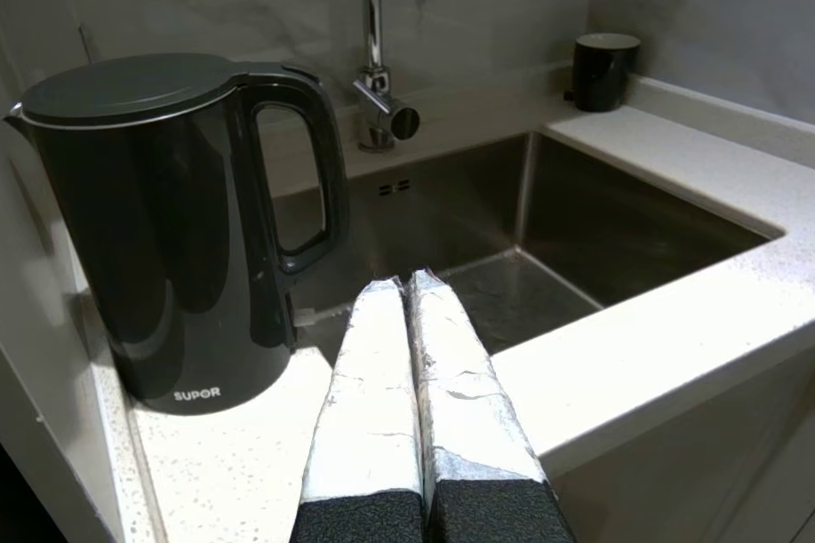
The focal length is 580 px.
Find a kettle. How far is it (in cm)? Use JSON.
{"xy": [135, 123], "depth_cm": 29.8}
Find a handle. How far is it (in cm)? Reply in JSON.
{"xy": [277, 85], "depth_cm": 34.3}
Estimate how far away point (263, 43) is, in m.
0.716
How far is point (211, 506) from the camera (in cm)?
37.0
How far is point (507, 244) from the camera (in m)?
0.961
